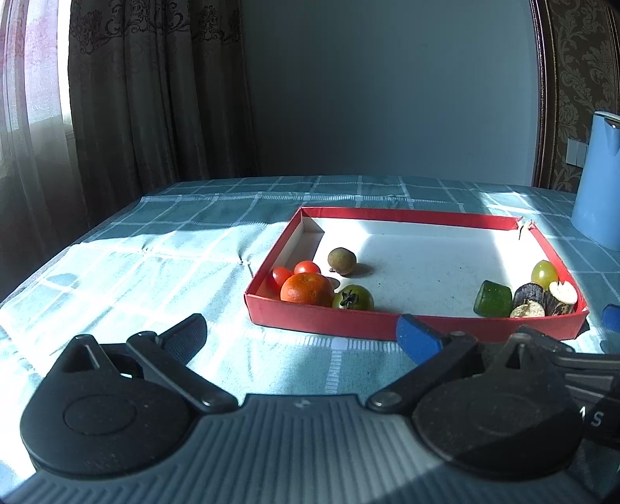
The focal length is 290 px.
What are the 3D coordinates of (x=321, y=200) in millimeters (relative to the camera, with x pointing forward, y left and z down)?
(496, -32, -79)

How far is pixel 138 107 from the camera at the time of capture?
0.727 meters

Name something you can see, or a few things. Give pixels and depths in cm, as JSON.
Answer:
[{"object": "green persimmon", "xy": [352, 297], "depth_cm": 21.5}]

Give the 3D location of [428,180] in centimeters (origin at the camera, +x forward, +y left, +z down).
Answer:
(58.3, -27.7, -14.4)

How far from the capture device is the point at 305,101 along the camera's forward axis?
1.133 m

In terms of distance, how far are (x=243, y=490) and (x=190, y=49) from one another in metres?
1.181

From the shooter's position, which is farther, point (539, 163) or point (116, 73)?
point (539, 163)

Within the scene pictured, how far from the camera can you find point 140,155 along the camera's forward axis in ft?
2.621

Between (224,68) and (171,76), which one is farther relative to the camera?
(224,68)

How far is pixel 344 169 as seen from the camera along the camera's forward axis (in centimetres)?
120.7

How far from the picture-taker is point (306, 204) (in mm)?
481

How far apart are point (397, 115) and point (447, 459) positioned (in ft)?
3.807

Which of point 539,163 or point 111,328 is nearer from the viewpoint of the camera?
point 111,328

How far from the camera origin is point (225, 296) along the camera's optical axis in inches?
11.01

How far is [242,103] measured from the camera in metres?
1.213

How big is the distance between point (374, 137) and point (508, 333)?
1046 mm

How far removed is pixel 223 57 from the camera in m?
1.054

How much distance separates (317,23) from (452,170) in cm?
82.2
